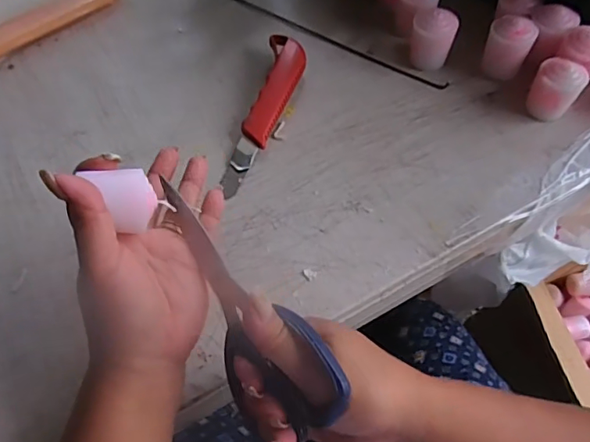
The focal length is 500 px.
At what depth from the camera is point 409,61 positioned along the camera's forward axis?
499mm

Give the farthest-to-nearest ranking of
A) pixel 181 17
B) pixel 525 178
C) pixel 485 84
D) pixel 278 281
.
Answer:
pixel 181 17 → pixel 485 84 → pixel 525 178 → pixel 278 281

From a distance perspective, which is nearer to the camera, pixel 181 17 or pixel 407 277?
pixel 407 277

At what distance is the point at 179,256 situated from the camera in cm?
30.9

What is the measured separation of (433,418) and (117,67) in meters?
0.425

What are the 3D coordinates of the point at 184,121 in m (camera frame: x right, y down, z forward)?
(-0.100, -0.089, 0.461)

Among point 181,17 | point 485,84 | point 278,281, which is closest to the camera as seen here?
point 278,281

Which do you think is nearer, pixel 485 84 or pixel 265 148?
pixel 265 148

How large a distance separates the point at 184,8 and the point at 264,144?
0.713 ft

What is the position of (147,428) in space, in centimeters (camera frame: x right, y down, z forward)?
(-8.4, 11.8, 27.2)

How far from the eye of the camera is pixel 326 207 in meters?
0.411

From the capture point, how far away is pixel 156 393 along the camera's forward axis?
0.904ft

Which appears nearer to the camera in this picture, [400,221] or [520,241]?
[400,221]

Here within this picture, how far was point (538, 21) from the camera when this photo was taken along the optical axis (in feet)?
1.544

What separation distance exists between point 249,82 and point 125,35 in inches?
5.70

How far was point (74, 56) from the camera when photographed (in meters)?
0.508

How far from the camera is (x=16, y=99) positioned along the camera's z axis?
47.6cm

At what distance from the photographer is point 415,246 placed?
393 millimetres

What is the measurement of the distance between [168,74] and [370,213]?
241 mm

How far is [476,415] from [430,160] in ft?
0.771

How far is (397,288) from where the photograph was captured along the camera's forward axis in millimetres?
382

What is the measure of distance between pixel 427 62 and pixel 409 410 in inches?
13.39

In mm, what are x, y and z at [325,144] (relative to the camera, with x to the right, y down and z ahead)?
(26, -64, 446)
